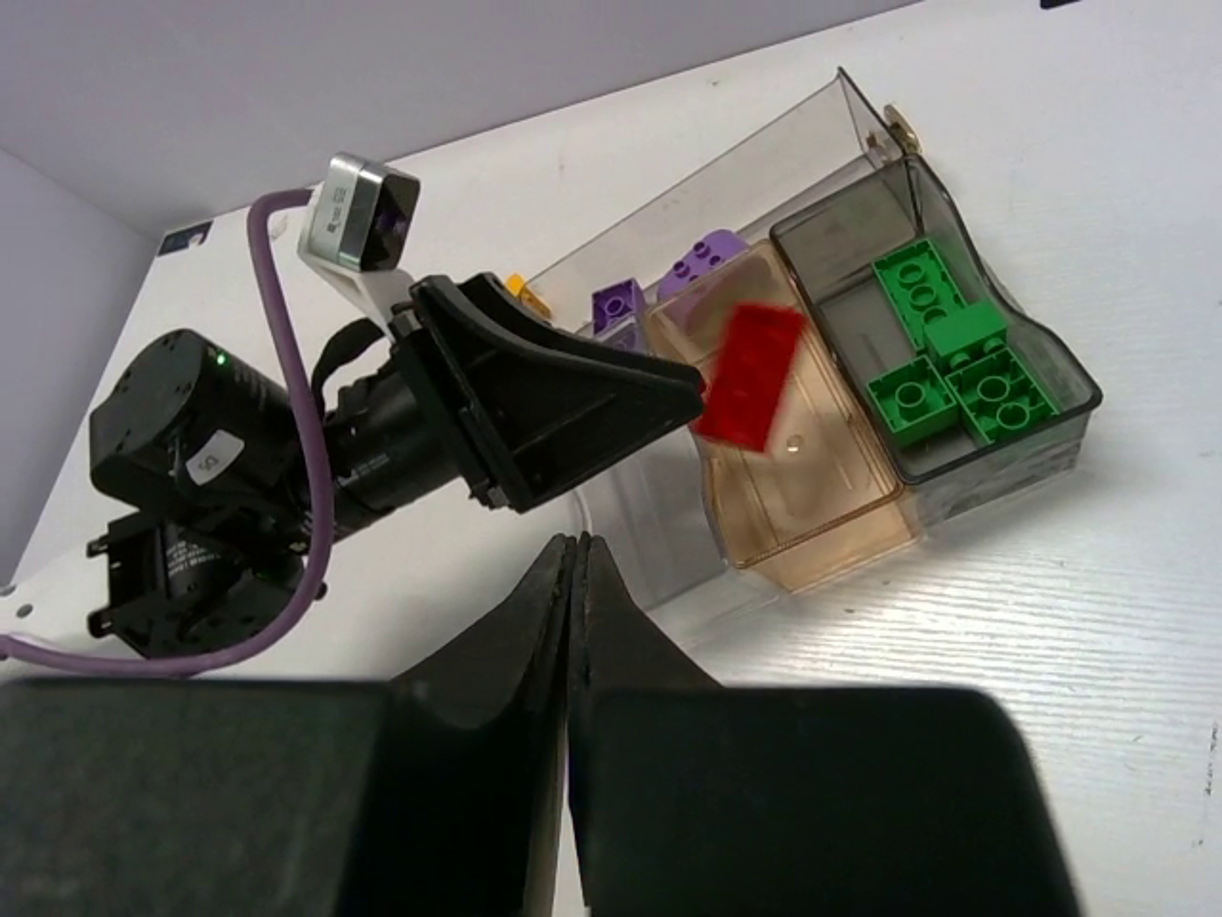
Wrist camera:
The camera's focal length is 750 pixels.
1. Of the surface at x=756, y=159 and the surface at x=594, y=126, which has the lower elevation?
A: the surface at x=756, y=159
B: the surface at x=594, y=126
B
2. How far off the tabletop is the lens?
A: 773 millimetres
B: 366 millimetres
B
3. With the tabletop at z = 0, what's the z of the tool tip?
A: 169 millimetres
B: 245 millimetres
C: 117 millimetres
B
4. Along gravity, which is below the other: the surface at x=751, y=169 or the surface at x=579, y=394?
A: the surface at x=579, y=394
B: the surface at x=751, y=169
B
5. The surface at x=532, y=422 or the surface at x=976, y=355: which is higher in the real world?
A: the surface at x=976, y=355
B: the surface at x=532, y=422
B
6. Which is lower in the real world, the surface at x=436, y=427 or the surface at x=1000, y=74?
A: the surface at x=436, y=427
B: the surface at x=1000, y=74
B
